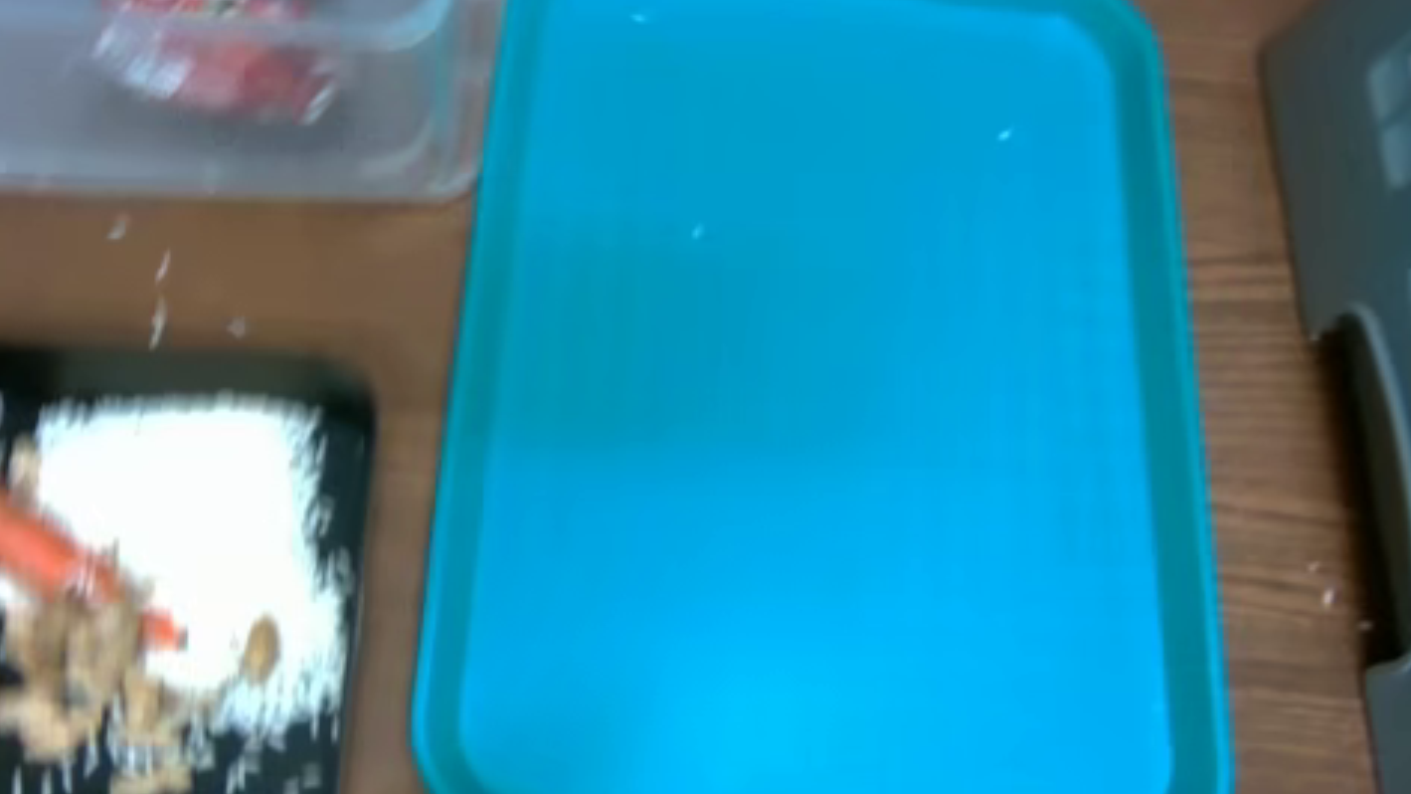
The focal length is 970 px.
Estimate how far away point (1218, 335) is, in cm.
42.9
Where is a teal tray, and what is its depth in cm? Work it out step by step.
Pixel: (824, 610)
Opposite edges: (448, 434), (1197, 434)
Size in the image = 1197 - 448 = 749 px
Physical size: about 30.2 cm
Distance from the camera = focal length * physical size / size in the image = 970 * 30.2 / 749 = 39.1 cm
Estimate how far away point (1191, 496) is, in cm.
38.8
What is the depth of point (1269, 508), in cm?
40.8
